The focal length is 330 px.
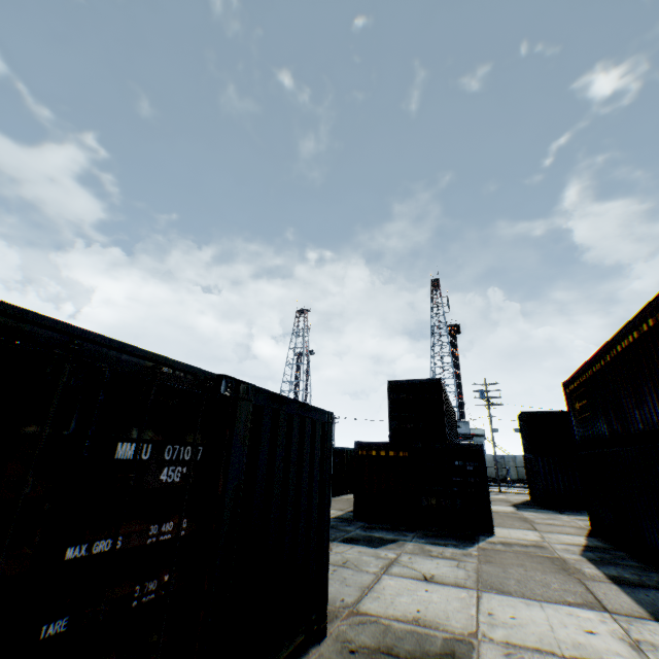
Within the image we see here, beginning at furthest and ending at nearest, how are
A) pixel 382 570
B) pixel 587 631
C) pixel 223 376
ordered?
pixel 382 570
pixel 587 631
pixel 223 376

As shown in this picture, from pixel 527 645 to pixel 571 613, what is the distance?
1.79 m

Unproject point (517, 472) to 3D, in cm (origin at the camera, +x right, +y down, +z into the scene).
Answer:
(2360, 1791, 4138)

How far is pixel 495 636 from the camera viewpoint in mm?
4695

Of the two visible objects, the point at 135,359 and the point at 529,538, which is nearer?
the point at 135,359

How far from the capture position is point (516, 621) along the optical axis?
204 inches

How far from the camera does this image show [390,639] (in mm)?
4504

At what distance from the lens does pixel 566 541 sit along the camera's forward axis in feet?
35.9

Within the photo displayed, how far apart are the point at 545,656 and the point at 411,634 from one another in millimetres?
1683

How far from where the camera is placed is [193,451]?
2803 mm

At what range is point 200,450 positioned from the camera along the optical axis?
115 inches

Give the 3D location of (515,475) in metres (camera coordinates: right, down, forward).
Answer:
(23.32, 18.28, 41.34)

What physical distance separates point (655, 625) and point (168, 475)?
7821 mm

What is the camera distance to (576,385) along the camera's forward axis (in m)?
13.8

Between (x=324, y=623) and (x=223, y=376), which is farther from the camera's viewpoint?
(x=324, y=623)

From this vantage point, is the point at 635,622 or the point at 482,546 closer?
the point at 635,622

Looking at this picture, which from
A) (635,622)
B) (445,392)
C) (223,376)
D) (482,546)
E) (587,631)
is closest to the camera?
(223,376)

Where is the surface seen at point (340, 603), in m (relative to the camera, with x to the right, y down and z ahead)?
(0.18, 4.63, 5.55)

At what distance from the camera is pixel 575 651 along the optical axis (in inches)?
174

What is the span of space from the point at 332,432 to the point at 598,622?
5.19 meters

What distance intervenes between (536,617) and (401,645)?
2647 millimetres

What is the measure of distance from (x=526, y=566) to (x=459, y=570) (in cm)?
191

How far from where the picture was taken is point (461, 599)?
19.4ft
